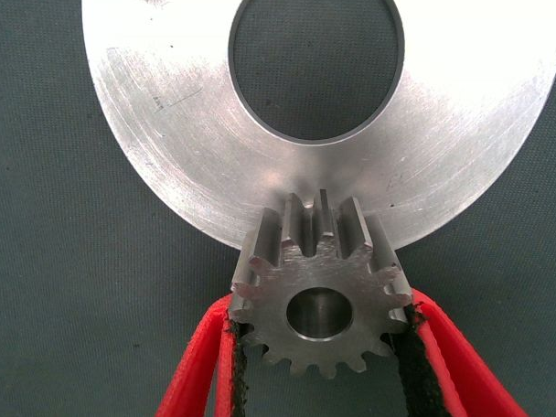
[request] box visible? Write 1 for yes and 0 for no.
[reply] 0
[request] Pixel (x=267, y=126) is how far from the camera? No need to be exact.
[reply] The depth is 11cm.
